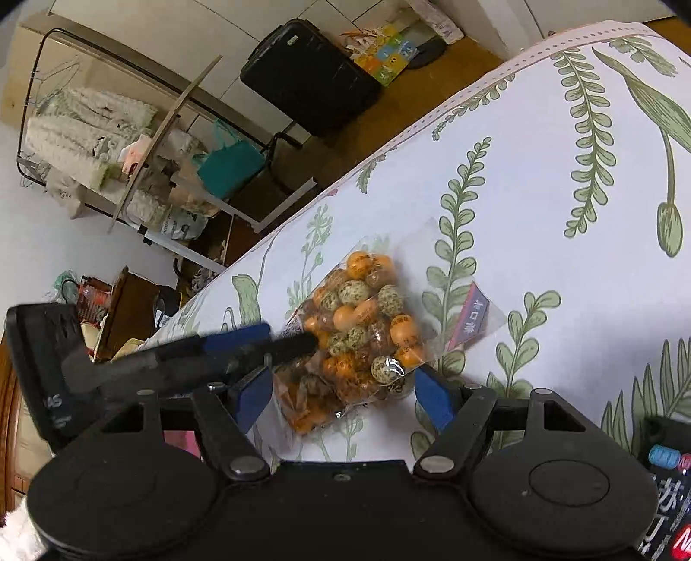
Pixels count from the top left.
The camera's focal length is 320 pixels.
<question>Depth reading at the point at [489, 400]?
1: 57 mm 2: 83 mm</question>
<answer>2</answer>
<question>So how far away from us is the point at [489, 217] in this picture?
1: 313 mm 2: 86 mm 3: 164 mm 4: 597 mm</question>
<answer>3</answer>
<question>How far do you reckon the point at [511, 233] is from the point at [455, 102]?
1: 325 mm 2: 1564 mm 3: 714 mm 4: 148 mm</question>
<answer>4</answer>
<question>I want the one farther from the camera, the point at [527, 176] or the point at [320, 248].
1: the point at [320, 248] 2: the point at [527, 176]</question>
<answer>1</answer>
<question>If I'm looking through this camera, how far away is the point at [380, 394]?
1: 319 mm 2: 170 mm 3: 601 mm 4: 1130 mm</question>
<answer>2</answer>
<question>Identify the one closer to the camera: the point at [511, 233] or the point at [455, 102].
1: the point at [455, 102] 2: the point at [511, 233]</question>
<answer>2</answer>
